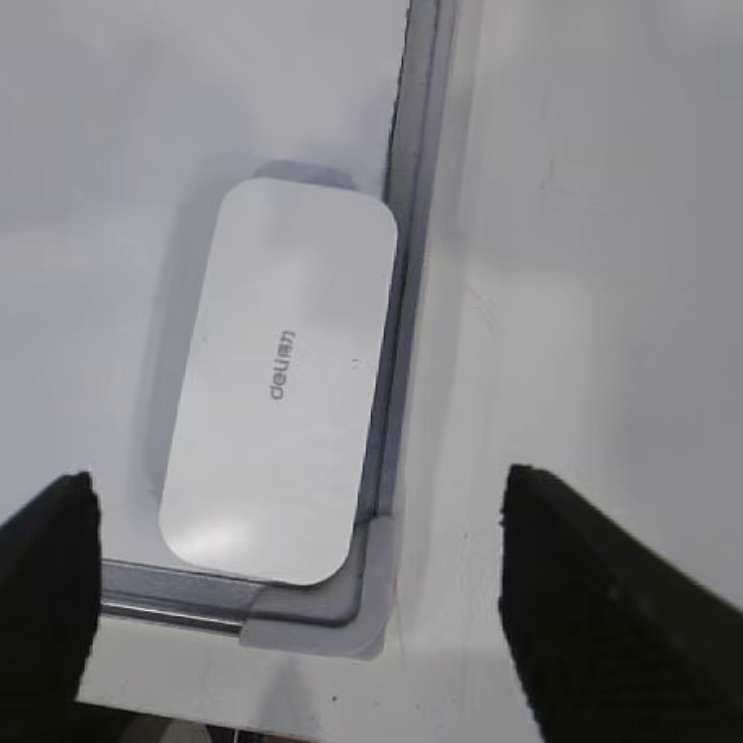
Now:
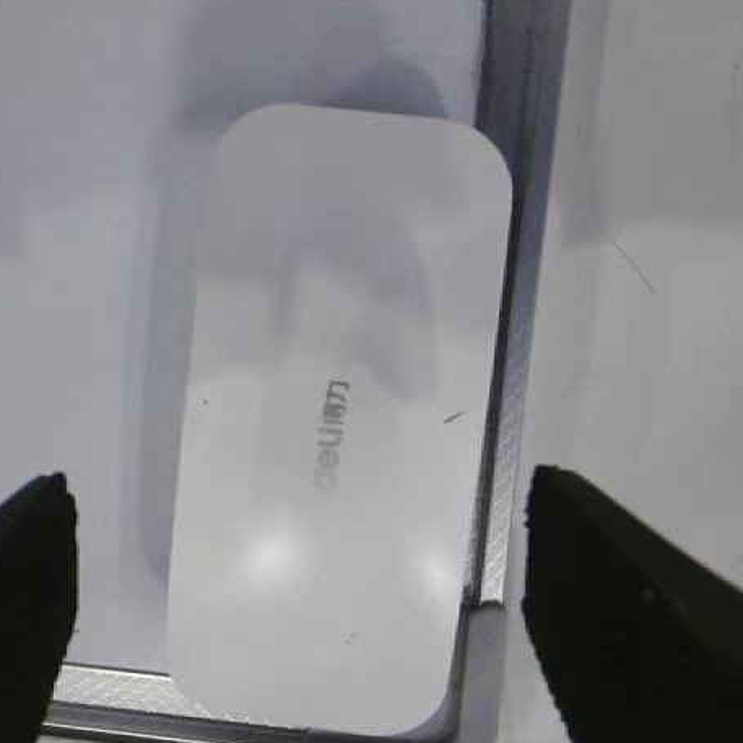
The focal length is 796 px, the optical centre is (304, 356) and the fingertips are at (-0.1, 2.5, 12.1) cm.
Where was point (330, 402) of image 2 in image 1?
[282, 344]
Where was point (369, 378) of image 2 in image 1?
[309, 330]
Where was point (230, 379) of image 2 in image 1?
[219, 323]
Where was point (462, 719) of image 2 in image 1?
[361, 602]
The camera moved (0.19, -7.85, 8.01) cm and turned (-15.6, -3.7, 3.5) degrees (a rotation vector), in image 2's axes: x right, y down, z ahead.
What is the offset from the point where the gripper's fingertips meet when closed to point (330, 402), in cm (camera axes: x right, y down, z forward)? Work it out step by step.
Match in image 1: (282, 344)
Lens distortion: small
Without the rotation = (282, 344) rotated by (15.6, 3.7, -3.5) degrees = (326, 121)
Disparity in y = 121 - 402 = -281 px
Pixels from centre = 121 - 356 = -235 px
Depth = (focal length * move down - pixels from centre * move ahead) / disparity = (796 * (-7.85) - (-235) * 8.01) / (-281) = (-6248.6 - (-1882.35)) / (-281) = -4366.25 / (-281) = 15.5 cm
Right of the camera = (x - centre x) * depth / focal length = (330 - 304) * 15.5 / 796 = 0.5 cm
Down from the camera = (y - centre y) * depth / focal length = (402 - 356) * 15.5 / 796 = 0.9 cm
From the fingertips = (right, down, depth) - fingertips = (0.5, 0.9, 15.5) - (-0.1, 2.5, 12.1) = (0.6, -1.6, 3.4) cm
Is that point where the fingertips would close? no
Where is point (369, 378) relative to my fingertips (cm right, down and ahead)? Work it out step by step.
Match in image 1: (309, 330)
Lens distortion: small
Without the rotation = (309, 330) rotated by (15.6, 3.7, -3.5) degrees = (354, 103)
Disparity in y = 103 - 378 = -275 px
Pixels from centre = 103 - 356 = -253 px
Depth = (focal length * move down - pixels from centre * move ahead) / disparity = (796 * (-7.85) - (-253) * 8.01) / (-275) = (-6248.6 - (-2026.53)) / (-275) = -4222.07 / (-275) = 15.4 cm
Right of the camera = (x - centre x) * depth / focal length = (369 - 304) * 15.4 / 796 = 1.3 cm
Down from the camera = (y - centre y) * depth / focal length = (378 - 356) * 15.4 / 796 = 0.4 cm
From the fingertips = (right, down, depth) - fingertips = (1.3, 0.4, 15.4) - (-0.1, 2.5, 12.1) = (1.4, -2.1, 3.3) cm
Is that point where the fingertips would close? no
